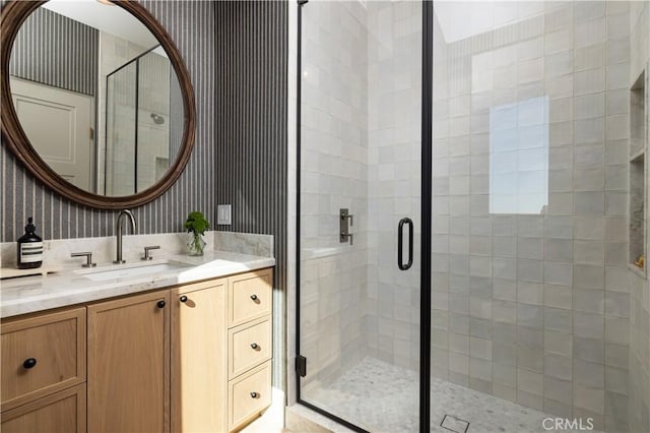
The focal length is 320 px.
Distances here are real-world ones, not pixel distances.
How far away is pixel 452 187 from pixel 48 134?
215 centimetres

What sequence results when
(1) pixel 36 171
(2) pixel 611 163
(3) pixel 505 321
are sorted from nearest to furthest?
(1) pixel 36 171 < (2) pixel 611 163 < (3) pixel 505 321

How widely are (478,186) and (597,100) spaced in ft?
2.38

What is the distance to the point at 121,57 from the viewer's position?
166 centimetres

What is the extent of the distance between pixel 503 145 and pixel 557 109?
1.06 ft

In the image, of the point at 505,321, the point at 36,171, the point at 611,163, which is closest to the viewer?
the point at 36,171

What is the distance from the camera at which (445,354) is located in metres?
2.09

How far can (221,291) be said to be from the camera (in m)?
1.49

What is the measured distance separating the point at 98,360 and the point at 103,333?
0.09 meters

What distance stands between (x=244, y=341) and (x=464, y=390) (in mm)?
1433

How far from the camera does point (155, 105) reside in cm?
180

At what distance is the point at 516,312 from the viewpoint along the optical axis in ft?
6.45

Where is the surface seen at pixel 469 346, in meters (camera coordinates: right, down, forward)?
(0.94, 0.84, 2.08)

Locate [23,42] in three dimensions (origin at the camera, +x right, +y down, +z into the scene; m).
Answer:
(-1.28, -0.74, 1.36)

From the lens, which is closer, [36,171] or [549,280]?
[36,171]

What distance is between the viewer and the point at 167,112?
72.6 inches

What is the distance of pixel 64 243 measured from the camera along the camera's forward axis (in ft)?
4.78

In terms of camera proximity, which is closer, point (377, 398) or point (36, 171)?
point (36, 171)

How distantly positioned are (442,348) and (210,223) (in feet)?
5.59

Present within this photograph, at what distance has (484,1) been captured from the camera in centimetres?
201

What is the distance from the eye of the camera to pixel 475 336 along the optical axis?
2072 millimetres

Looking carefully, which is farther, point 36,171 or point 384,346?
point 384,346

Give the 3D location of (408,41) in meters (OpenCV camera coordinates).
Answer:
(0.45, -0.95, 1.73)
